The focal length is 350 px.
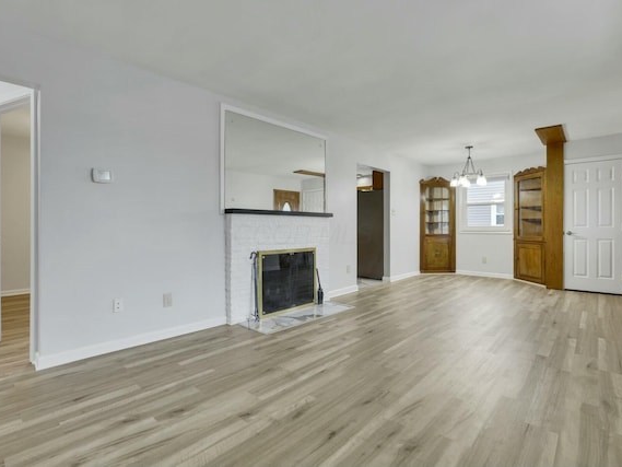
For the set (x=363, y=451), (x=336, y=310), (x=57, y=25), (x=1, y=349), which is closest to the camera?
(x=363, y=451)

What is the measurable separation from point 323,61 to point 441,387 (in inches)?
106

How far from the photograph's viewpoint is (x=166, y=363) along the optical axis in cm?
268

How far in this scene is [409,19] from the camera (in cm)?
236

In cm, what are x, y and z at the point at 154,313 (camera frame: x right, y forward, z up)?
(-146, 319, -75)

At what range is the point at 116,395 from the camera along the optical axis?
2.18 metres

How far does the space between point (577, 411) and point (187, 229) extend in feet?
10.8

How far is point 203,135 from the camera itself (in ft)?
11.6

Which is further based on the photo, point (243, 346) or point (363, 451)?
point (243, 346)

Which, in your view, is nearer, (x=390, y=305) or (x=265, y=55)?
(x=265, y=55)

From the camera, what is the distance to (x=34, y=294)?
256 centimetres

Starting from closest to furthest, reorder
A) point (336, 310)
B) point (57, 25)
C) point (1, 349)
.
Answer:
point (57, 25), point (1, 349), point (336, 310)

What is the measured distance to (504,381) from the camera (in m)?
2.41

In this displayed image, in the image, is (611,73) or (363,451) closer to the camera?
(363,451)

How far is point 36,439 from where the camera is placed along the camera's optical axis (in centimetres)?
172

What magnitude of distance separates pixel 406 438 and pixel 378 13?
2.55 meters

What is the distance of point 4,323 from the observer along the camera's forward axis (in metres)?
3.75

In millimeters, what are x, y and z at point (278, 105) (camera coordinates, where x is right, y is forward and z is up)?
(-387, 4042, 1499)

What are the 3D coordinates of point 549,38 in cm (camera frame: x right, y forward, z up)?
(177, 261, 145)

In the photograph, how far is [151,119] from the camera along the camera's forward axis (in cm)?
314

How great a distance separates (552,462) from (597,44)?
9.61ft

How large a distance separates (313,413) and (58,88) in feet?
9.76

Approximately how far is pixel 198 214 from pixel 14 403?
6.58 feet
